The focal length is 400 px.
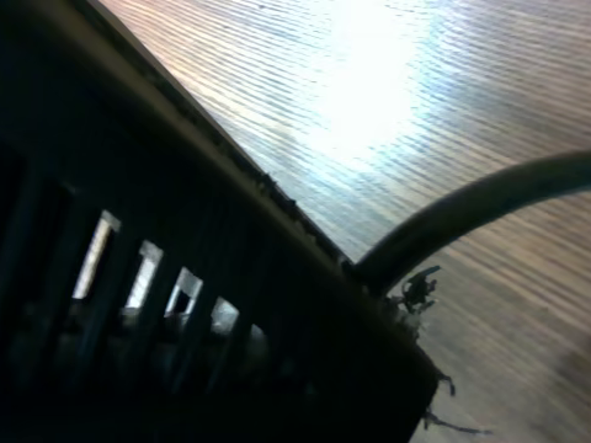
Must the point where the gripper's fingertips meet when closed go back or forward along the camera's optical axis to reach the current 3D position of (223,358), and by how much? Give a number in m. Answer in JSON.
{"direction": "back", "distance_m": 0.050}

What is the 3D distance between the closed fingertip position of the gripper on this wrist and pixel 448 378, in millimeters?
77

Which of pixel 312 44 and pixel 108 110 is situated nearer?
pixel 108 110

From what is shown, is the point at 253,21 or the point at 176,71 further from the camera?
the point at 176,71

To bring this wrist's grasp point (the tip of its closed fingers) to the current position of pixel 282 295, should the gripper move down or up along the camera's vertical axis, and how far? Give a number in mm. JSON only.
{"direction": "up", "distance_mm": 27}

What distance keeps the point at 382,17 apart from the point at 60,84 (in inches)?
6.57

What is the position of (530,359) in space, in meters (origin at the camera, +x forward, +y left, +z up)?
(0.129, -0.078, -0.046)

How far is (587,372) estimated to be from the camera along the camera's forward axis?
0.394 feet

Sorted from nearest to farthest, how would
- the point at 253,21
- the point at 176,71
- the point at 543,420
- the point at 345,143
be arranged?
the point at 543,420, the point at 345,143, the point at 253,21, the point at 176,71

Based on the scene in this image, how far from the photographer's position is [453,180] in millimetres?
148

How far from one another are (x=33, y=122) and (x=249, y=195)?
0.76 inches

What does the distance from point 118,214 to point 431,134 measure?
14.0cm

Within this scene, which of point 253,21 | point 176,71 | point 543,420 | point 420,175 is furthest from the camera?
point 176,71

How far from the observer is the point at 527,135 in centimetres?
13.4

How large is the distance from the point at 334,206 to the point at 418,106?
0.179 ft

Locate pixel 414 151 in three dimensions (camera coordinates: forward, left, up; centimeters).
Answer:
(15.8, -4.8, 2.8)

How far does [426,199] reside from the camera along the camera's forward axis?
6.06 inches

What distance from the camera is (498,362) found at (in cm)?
13.5

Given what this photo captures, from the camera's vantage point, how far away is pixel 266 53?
0.686ft

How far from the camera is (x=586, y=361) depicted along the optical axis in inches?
4.74

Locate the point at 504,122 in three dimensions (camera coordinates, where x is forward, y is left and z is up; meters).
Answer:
(0.139, -0.074, 0.035)

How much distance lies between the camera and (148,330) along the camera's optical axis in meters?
0.04

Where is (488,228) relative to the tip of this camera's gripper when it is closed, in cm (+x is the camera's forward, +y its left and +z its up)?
(4.5, -6.6, 3.2)

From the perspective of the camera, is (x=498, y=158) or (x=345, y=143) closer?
(x=498, y=158)

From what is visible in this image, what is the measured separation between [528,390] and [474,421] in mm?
22

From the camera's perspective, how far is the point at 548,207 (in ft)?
0.42

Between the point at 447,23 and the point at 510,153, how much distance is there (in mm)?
58
